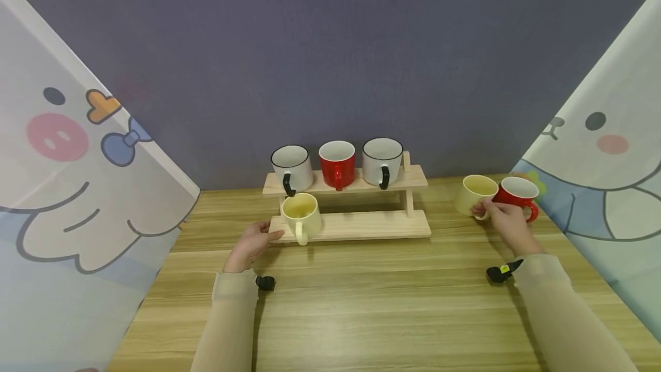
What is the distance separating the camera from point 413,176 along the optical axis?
0.564 m

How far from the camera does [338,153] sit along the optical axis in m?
0.505

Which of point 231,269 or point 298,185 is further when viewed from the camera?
point 298,185

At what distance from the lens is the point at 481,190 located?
578 millimetres

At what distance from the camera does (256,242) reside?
0.500 meters

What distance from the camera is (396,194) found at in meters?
0.678

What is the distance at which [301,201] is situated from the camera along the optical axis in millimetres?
515

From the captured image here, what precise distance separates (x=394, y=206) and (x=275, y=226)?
13.25 inches

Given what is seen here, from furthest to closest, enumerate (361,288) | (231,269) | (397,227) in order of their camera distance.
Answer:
(397,227) → (361,288) → (231,269)

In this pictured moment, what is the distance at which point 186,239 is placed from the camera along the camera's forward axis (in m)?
0.636

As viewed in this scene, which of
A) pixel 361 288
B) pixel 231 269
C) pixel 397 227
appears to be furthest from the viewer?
pixel 397 227

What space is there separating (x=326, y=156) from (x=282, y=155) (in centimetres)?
9.7

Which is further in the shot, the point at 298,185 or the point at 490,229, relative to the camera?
the point at 490,229

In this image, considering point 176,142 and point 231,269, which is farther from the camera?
point 176,142

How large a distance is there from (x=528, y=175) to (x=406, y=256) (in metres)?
0.464

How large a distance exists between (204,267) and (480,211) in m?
0.697

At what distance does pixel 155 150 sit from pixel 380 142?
55.5 centimetres

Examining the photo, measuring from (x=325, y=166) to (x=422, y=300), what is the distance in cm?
37.3

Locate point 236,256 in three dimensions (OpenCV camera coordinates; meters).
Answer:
(-0.193, 0.156, 0.466)

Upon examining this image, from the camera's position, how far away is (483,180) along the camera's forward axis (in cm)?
57.7

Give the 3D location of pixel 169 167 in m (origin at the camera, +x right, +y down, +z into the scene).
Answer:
(-0.433, -0.055, 0.617)

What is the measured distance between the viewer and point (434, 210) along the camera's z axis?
25.41 inches

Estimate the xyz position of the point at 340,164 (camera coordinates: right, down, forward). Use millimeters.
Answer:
(16, -49, 495)
